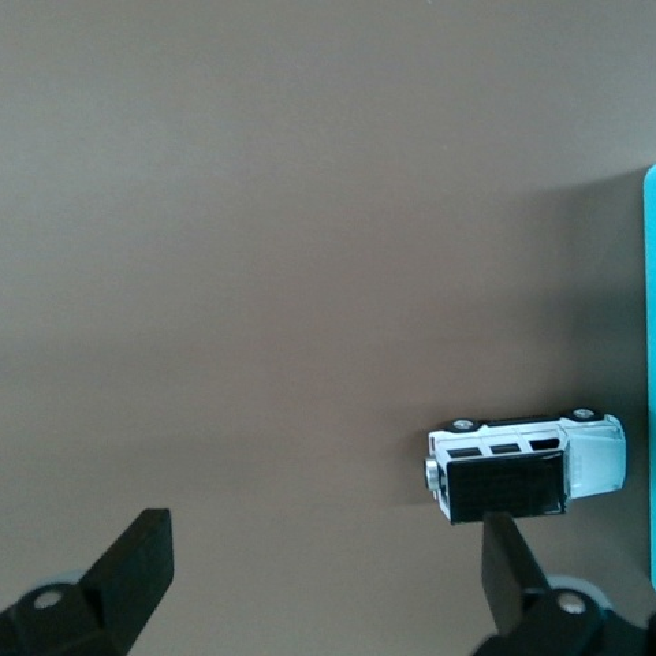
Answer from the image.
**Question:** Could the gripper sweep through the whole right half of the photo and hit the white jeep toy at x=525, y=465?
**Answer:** Yes.

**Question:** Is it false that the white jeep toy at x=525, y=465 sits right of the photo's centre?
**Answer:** No.

